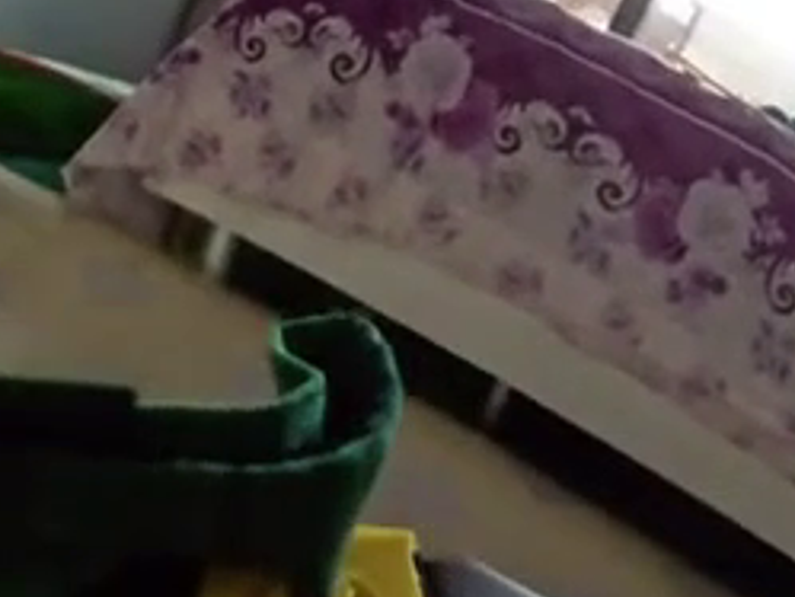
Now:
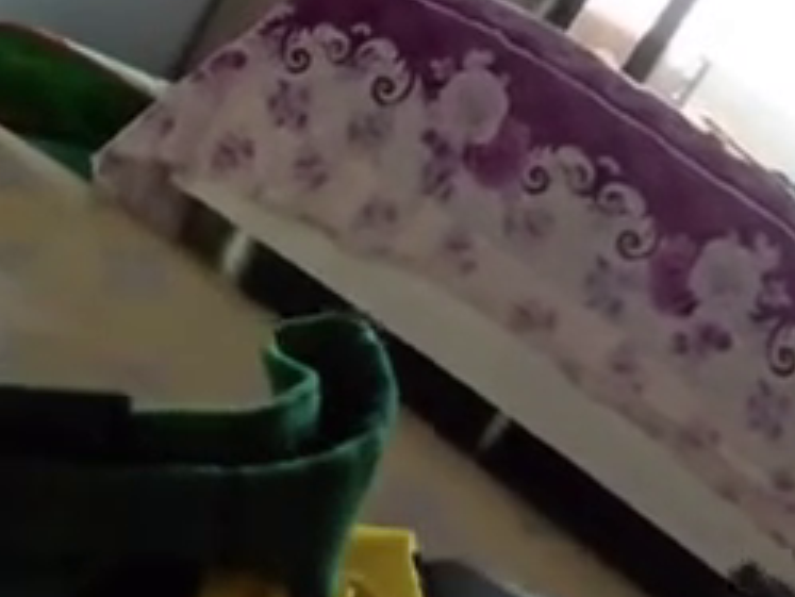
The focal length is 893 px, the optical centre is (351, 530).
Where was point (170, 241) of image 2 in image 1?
[152, 246]
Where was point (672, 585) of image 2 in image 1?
[692, 540]
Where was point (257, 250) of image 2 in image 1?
[237, 245]
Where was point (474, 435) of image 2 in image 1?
[478, 409]
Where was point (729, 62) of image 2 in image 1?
[720, 3]
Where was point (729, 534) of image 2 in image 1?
[745, 483]
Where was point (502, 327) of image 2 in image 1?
[490, 293]
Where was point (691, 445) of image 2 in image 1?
[696, 394]
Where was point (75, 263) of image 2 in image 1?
[55, 278]
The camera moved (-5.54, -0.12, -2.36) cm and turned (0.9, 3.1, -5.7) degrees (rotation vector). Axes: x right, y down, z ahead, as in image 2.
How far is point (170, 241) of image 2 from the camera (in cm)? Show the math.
Match in image 1: (152, 246)
Lens distortion: too large to triangulate
Estimated depth ≈ 133.9 cm
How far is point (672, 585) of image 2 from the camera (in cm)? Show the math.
Match in image 1: (692, 540)
Lens distortion: too large to triangulate
Estimated depth ≈ 130.7 cm
